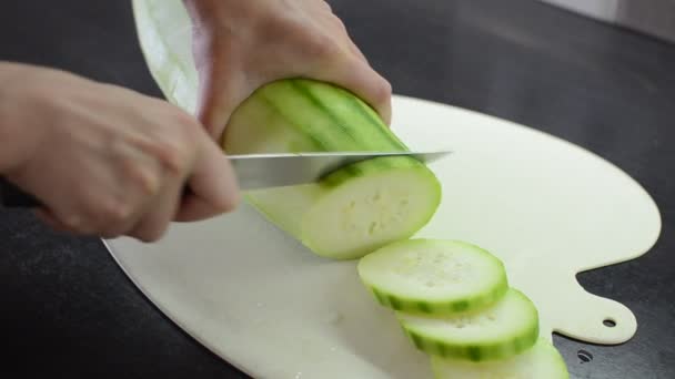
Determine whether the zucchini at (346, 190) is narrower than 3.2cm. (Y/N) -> N.
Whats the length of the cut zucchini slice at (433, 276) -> Approximately 7.4cm.
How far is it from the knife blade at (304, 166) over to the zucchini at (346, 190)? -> Approximately 2.9cm.
